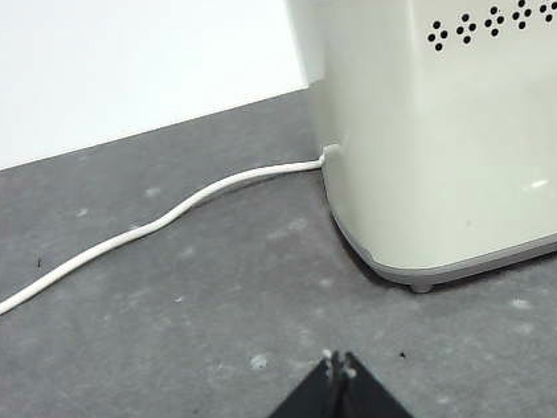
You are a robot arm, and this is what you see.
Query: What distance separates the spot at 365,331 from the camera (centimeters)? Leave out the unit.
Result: 32.8
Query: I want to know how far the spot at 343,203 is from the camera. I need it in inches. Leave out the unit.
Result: 14.6
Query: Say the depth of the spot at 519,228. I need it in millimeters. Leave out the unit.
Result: 319
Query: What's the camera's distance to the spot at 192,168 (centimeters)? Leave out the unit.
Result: 61.5
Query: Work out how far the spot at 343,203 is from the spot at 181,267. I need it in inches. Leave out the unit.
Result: 5.5
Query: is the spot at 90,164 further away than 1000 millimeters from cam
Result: No.
